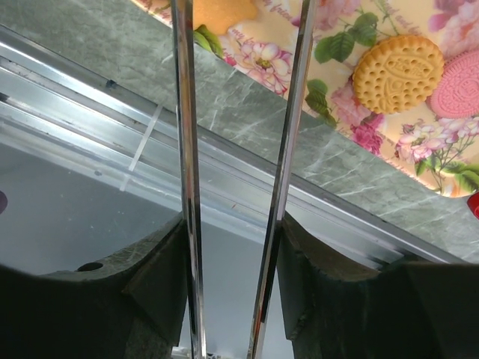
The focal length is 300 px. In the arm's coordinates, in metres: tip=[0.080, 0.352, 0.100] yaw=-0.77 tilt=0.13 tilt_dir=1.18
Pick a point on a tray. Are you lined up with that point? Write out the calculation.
Tray: pixel (432, 149)
Spot straight below the gripper: (244, 120)
Gap right in the image ≈ 0.143 m
Gap up in the image ≈ -0.021 m
Image right, in the arm's axes = (cos(yaw), sin(yaw)) = (cos(-0.77), sin(-0.77)) = (0.718, -0.696)
Image up, in the arm's axes = (-sin(yaw), cos(yaw)) = (0.696, 0.718)
Move = gap right × image right + gap up × image up = 0.143 × (0.718, -0.696) + (-0.021) × (0.696, 0.718) = (0.088, -0.115) m
New position = tip + move = (0.080, 0.352) + (0.088, -0.115) = (0.168, 0.237) m
Distance to move = √(0.088² + (-0.115)²) = 0.145 m
Lined up (within 0.02 m)? 0.145 ≥ 0.02, so no
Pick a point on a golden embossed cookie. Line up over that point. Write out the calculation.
Golden embossed cookie: pixel (394, 76)
Spot straight below the gripper: (244, 120)
Gap right in the image ≈ 0.088 m
Gap up in the image ≈ 0.042 m
Image right, in the arm's axes = (cos(yaw), sin(yaw)) = (cos(-0.77), sin(-0.77)) = (0.718, -0.696)
Image up, in the arm's axes = (-sin(yaw), cos(yaw)) = (0.696, 0.718)
Move = gap right × image right + gap up × image up = 0.088 × (0.718, -0.696) + 0.042 × (0.696, 0.718) = (0.092, -0.031) m
New position = tip + move = (0.080, 0.352) + (0.092, -0.031) = (0.172, 0.321) m
Distance to move = √(0.092² + (-0.031)²) = 0.097 m
Lined up before the move (within 0.02 m)? 0.097 ≥ 0.02, so no
